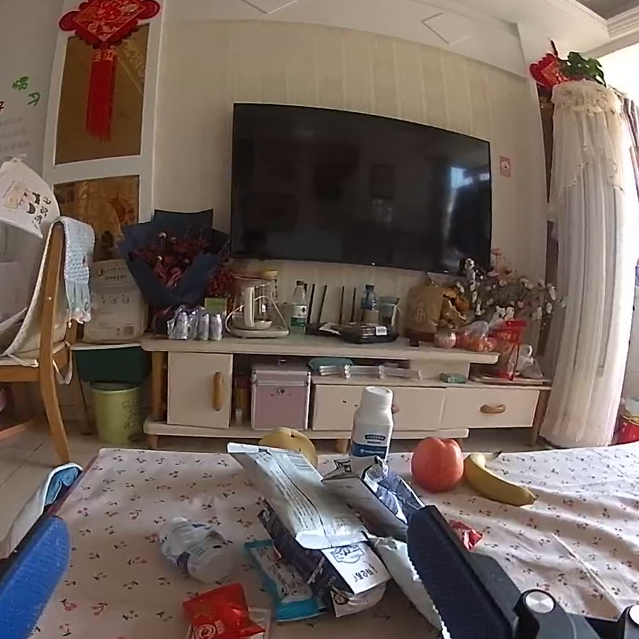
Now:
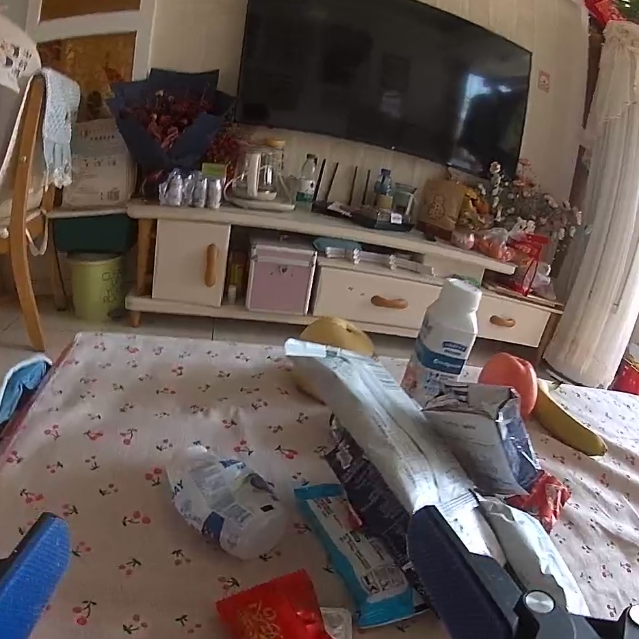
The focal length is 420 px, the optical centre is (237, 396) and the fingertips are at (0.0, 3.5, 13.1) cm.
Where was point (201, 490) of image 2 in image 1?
[178, 541]
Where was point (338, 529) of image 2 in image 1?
[268, 563]
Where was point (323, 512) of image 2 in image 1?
[260, 554]
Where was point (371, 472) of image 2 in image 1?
[279, 520]
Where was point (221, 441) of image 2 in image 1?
[199, 517]
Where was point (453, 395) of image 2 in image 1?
[343, 468]
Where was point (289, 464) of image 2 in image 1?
[245, 530]
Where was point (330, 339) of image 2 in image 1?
[275, 443]
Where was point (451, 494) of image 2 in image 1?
[338, 532]
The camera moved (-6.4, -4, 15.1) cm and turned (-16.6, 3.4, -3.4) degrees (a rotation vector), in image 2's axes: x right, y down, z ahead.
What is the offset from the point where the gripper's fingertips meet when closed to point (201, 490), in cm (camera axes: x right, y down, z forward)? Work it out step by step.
Match in image 1: (178, 541)
Lens distortion: too large to triangulate
Depth by eye ≈ 25.9 cm
Right of the camera = (x − centre x) × depth / focal length = (201 − 237) × 25.9 / 420 = -2.2 cm
Down from the camera = (y − centre y) × depth / focal length = (490 − 396) × 25.9 / 420 = 5.8 cm
Offset = (right, down, depth) − fingertips = (-2.2, 5.8, 25.9) − (0.0, 3.5, 13.1) = (-2.2, 2.3, 12.8) cm
Between the fingers? no
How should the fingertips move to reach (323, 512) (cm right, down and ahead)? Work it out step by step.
Match in image 1: (260, 554)
Lens distortion: small
Corrected for the turn = (260, 554) rotated by (16.6, -3.4, 3.4) degrees = (229, 426)
Disparity in x = 229 − 323 = -94 px
Pixels from centre = 229 − 237 = -8 px
Depth = (focal length × move right − pixels from centre × move ahead) / disparity = (420 × (-6.4) − (-8) × 15.1) / (-94) = (-2688 − (-120.8)) / (-94) = -2567.2 / (-94) = 27.3 cm
Right of the camera ≈ 5.8 cm
Down from the camera ≈ 7.8 cm
Offset = (right, down, depth) − fingertips = (5.8, 7.8, 27.3) − (0.0, 3.5, 13.1) = (5.8, 4.3, 14.2) cm
Between the fingers? no
